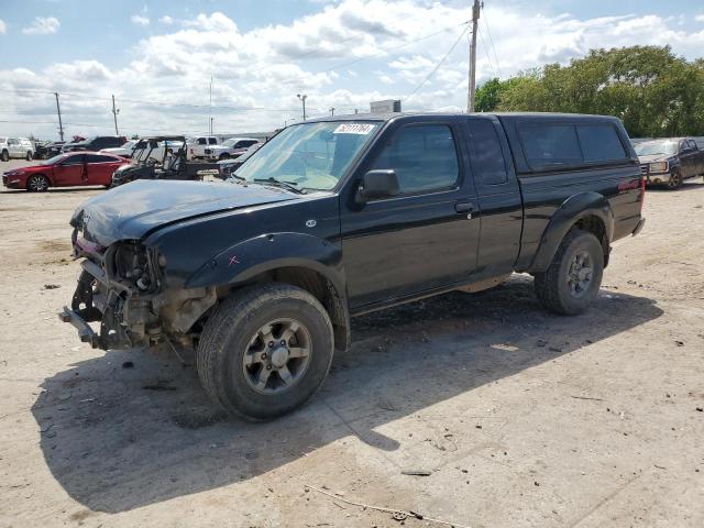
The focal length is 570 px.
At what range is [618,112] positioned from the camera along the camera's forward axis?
3397cm

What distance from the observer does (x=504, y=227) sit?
5.02m

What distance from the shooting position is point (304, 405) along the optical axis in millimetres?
3953

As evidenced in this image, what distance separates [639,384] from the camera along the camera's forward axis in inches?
169

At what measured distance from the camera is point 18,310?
6125 mm

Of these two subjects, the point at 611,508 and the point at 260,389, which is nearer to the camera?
the point at 611,508

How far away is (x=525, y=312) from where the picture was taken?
20.0 ft

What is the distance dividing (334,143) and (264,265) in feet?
4.46

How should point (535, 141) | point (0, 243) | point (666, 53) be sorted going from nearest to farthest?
point (535, 141), point (0, 243), point (666, 53)

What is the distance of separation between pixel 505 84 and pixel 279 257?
68.2m

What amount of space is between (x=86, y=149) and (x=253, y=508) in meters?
34.5

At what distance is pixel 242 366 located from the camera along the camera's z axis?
3.57 m

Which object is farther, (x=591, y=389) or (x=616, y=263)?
(x=616, y=263)

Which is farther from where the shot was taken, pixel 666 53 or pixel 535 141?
pixel 666 53

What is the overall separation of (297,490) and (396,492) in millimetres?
522

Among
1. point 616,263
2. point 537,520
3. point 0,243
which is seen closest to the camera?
point 537,520

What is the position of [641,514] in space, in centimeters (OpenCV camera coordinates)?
(143, 124, 284)

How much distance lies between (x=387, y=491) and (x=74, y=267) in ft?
22.1

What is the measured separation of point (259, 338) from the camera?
12.2ft

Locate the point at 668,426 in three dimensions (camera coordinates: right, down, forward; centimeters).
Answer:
(203, 104, 368)

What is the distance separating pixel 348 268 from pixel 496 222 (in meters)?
1.59

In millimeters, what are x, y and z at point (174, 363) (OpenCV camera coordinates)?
(-1468, 823, 4742)

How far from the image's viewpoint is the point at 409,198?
4363 millimetres
